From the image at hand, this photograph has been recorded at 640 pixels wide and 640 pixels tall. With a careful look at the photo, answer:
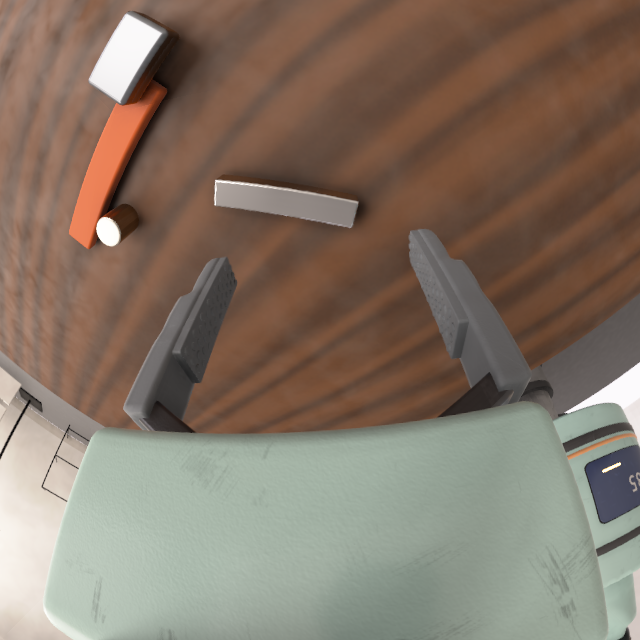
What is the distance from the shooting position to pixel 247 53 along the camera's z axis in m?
0.132

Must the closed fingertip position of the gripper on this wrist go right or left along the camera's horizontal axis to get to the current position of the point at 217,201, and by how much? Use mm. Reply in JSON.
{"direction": "left", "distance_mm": 68}

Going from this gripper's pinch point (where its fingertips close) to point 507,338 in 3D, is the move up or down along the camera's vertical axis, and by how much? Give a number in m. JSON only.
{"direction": "down", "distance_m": 0.033}

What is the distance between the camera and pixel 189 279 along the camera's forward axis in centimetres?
24.8

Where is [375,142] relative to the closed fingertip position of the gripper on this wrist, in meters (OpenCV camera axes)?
(0.036, -0.086, 0.037)

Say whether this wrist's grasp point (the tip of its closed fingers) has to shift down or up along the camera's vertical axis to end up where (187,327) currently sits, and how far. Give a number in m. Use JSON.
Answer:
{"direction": "down", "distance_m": 0.030}

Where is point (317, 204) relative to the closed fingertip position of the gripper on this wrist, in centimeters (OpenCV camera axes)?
(-0.1, -4.6, 5.3)

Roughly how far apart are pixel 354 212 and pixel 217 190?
0.092 meters

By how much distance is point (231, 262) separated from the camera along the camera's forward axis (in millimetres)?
235

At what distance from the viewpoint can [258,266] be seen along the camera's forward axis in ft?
0.777

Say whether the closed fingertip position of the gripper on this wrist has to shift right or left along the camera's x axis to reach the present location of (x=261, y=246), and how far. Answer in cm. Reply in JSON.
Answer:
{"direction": "left", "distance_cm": 4.4}

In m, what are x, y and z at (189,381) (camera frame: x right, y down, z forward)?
(-0.044, 0.021, 0.094)

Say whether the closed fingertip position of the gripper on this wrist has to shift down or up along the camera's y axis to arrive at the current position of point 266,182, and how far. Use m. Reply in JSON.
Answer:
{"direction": "up", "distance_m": 0.062}

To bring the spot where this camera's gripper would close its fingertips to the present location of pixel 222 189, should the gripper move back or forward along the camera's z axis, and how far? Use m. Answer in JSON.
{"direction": "forward", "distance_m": 0.048}

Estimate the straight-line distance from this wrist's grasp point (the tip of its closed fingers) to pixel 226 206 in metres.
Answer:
0.097

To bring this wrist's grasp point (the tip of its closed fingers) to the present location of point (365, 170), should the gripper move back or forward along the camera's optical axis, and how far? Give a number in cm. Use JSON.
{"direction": "forward", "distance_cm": 5.1}

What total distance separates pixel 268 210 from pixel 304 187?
2.8 cm

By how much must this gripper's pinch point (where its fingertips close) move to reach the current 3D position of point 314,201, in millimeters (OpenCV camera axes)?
(-3, -48, 52)

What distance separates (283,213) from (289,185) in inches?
0.76

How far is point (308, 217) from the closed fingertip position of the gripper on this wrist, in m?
0.072
